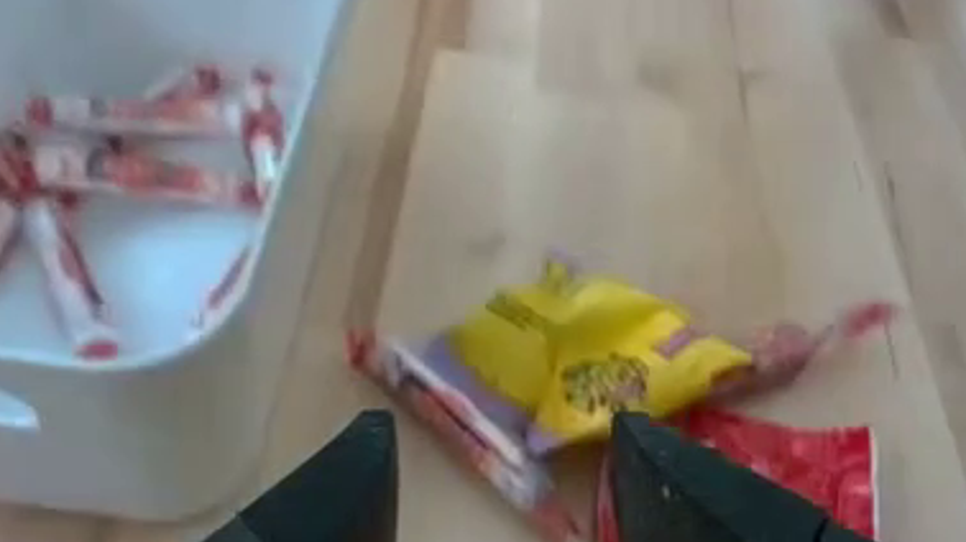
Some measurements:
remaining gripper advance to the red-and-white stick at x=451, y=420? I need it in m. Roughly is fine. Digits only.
0.11
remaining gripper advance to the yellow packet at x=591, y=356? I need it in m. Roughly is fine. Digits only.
0.11
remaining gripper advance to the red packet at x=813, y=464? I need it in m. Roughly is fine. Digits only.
0.10
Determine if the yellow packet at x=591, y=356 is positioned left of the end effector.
no
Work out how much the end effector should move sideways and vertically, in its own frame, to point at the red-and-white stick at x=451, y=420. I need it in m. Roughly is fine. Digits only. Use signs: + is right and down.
(-0.01, +0.05)
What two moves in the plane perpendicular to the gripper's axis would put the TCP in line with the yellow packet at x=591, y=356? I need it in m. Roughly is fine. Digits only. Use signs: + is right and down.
(+0.03, +0.04)
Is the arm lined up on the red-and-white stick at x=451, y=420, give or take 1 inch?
no
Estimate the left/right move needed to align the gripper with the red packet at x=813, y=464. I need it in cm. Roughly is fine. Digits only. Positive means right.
+10
